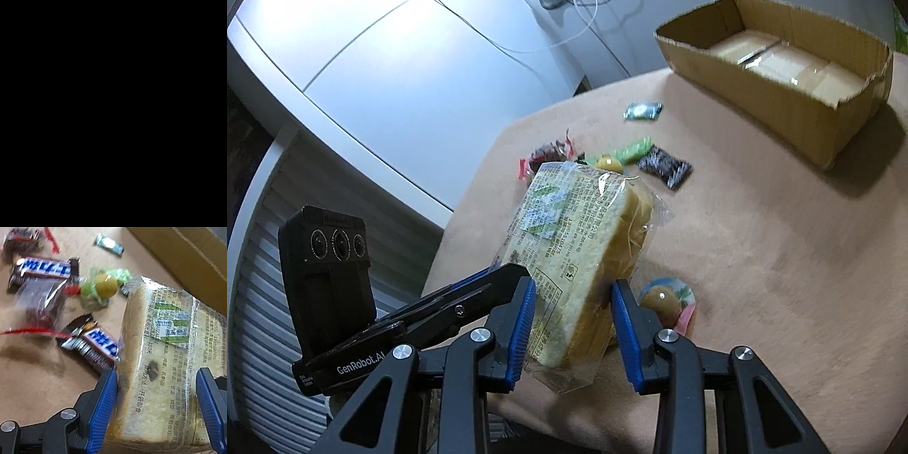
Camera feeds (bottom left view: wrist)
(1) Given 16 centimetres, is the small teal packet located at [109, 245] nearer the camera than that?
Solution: No
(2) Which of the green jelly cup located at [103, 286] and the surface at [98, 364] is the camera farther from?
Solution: The green jelly cup located at [103, 286]
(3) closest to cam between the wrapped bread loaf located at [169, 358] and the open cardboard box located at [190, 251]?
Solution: The wrapped bread loaf
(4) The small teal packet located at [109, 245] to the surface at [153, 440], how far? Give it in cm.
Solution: 26.0 centimetres
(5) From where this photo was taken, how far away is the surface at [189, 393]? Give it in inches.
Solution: 4.7 inches
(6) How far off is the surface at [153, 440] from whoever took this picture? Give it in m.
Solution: 0.106 metres
